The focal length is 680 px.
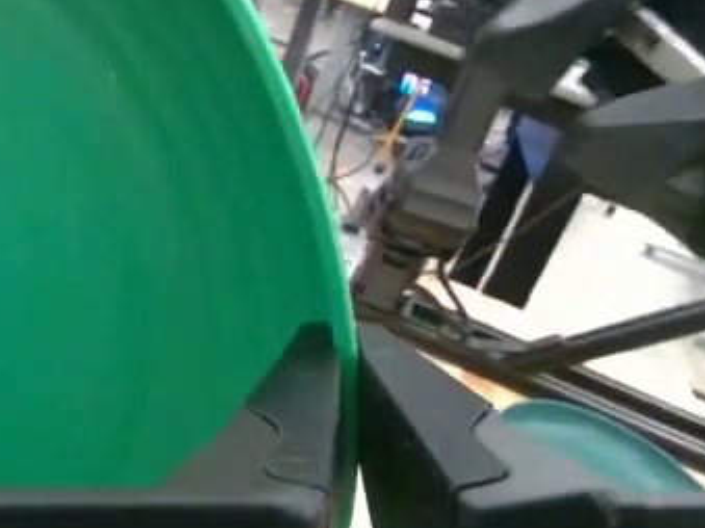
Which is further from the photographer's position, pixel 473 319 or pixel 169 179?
pixel 473 319

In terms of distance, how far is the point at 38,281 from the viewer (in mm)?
146

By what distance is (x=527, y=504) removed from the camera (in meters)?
0.052

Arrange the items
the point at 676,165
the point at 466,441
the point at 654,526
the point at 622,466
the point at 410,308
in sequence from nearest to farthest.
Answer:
the point at 654,526 < the point at 466,441 < the point at 676,165 < the point at 622,466 < the point at 410,308

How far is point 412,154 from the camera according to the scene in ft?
1.911

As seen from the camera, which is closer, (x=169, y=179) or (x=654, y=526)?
(x=654, y=526)

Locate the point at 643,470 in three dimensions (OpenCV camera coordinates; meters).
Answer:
(0.231, 0.165, 0.568)

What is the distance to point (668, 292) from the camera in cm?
333.7

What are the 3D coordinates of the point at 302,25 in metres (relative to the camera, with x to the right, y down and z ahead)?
(-0.194, -0.904, 2.521)

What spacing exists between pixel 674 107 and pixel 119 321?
129mm

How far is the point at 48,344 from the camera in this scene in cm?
15.0

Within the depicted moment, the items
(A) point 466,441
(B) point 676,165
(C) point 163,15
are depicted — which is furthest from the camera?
(B) point 676,165

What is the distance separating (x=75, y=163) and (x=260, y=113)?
50mm

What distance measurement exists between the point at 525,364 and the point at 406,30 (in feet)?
2.023

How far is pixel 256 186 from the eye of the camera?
4.67 inches

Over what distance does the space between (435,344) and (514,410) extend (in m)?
0.109

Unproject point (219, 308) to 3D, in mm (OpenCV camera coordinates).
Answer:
(-27, 9, 134)

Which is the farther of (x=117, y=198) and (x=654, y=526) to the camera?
(x=117, y=198)

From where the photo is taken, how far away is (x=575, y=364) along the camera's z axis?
2.104 feet

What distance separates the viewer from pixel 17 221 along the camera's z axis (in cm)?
14.2

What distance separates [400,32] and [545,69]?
919 millimetres

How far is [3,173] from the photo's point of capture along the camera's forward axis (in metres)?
0.138

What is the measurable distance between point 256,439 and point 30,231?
100 millimetres
